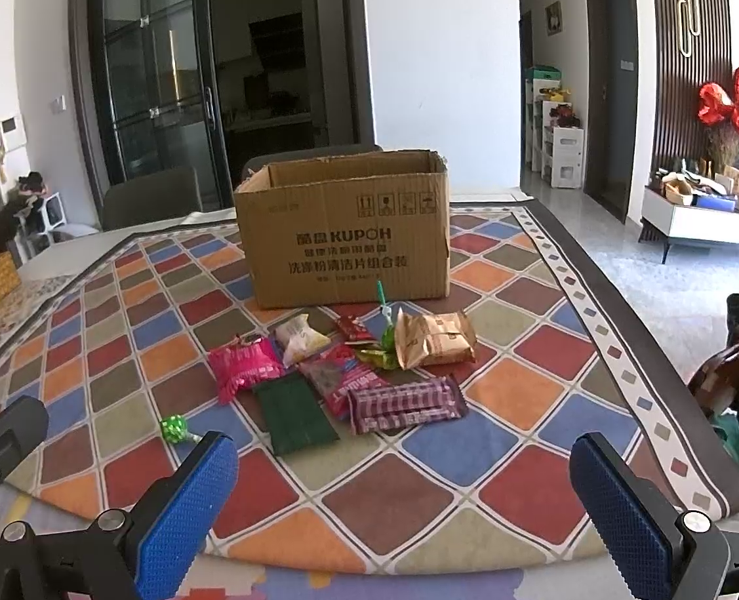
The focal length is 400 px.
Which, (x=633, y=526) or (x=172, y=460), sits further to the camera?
(x=172, y=460)

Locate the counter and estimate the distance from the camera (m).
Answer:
(501, 478), 0.247 m

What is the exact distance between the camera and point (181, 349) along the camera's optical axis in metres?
0.435

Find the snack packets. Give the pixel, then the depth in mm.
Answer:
(344,374), 345 mm

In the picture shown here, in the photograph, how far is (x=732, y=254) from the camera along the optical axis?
200.5cm

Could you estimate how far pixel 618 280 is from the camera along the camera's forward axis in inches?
74.70

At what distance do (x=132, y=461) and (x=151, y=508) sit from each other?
29.2 cm

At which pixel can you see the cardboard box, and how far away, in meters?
(341, 232), 0.426 meters

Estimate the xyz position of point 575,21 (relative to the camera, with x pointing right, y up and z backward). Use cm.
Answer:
(183.2, 262.6, -273.6)

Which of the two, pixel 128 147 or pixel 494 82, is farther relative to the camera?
pixel 128 147

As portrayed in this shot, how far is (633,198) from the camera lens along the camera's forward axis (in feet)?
7.867

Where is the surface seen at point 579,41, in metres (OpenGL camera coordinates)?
(1.840, 2.386, -2.751)

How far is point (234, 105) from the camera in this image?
3503mm

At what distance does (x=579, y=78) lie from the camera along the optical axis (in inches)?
116.64

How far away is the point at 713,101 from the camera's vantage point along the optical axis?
1.581 meters

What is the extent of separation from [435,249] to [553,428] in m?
0.228

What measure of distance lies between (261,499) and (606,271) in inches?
89.43

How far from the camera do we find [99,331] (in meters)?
0.495

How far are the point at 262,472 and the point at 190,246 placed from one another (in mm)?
592

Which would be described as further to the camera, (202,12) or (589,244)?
(589,244)
